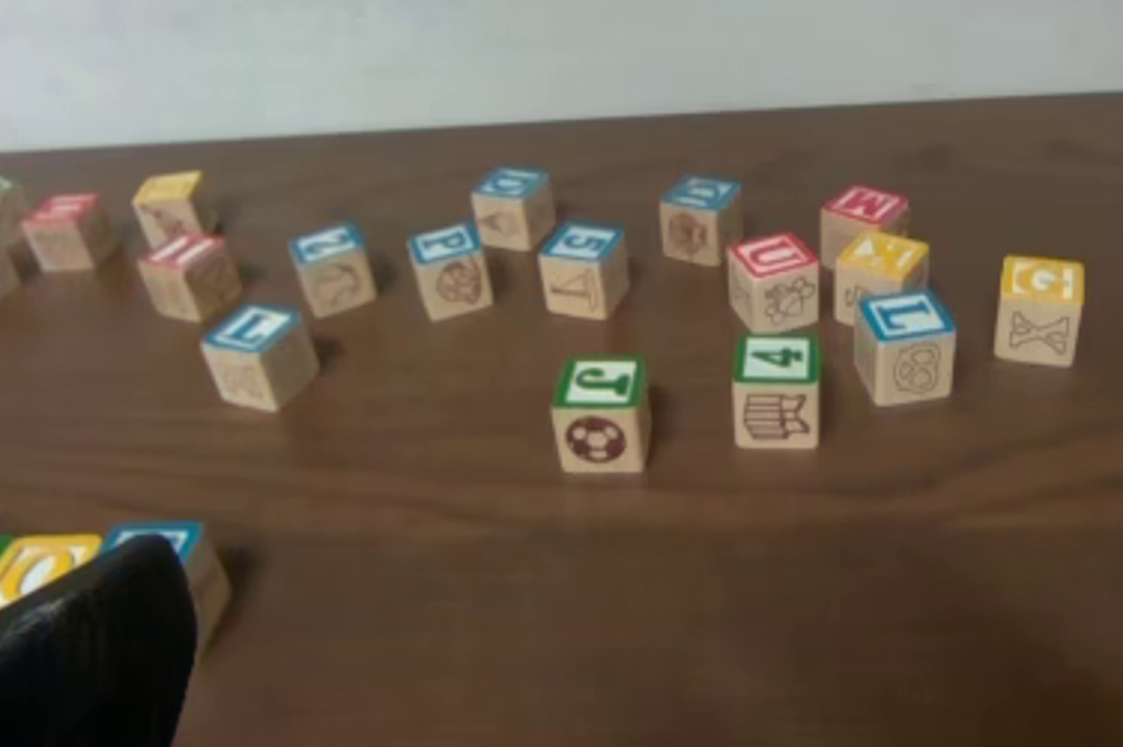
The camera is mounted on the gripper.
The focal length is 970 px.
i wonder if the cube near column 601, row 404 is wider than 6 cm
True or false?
false
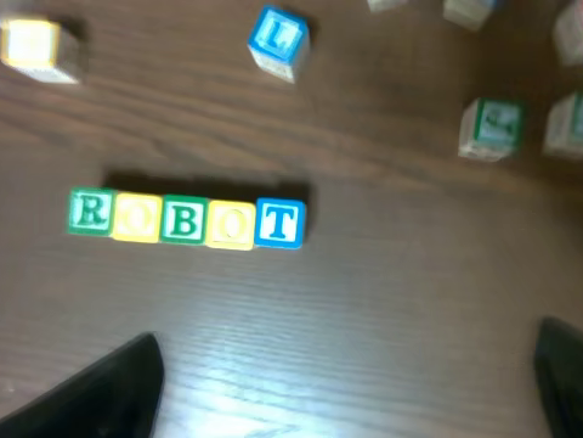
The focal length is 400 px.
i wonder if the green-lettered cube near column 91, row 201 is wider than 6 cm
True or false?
false
